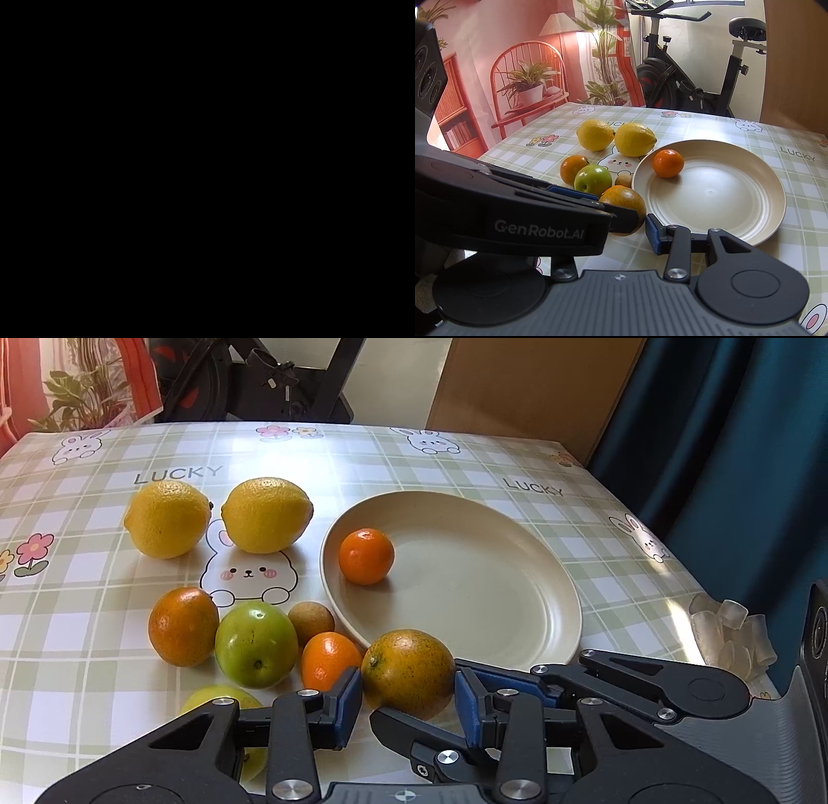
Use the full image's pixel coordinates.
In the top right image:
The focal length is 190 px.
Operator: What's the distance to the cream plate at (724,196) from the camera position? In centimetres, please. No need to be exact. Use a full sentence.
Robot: The range from the camera to the cream plate at (724,196) is 21 centimetres.
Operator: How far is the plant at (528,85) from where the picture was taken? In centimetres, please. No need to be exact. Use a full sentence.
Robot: The camera sees the plant at (528,85) at a depth of 79 centimetres.
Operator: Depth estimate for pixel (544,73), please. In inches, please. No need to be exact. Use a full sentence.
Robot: The camera is separated from pixel (544,73) by 32 inches.
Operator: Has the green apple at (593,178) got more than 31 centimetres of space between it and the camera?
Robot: No
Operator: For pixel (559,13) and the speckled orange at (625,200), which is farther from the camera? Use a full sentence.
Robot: Of pixel (559,13) and the speckled orange at (625,200), the one farther from the camera is pixel (559,13).
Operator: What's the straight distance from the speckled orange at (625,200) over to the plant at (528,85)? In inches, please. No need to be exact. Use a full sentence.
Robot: Between the speckled orange at (625,200) and the plant at (528,85), the distance is 35 inches.
